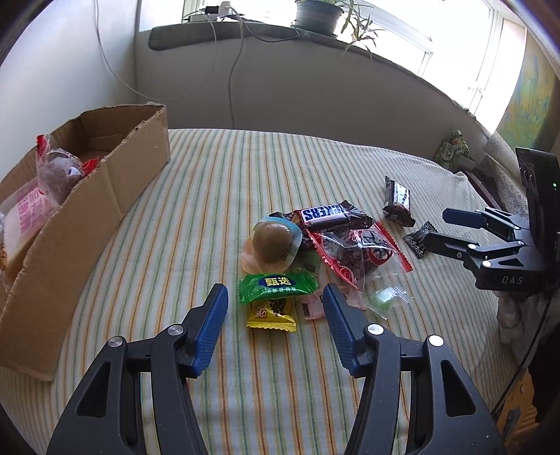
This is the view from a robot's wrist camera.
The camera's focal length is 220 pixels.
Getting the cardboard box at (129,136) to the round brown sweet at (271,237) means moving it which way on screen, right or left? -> right
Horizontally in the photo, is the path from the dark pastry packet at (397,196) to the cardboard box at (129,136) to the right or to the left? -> left
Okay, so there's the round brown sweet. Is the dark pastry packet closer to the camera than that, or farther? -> farther
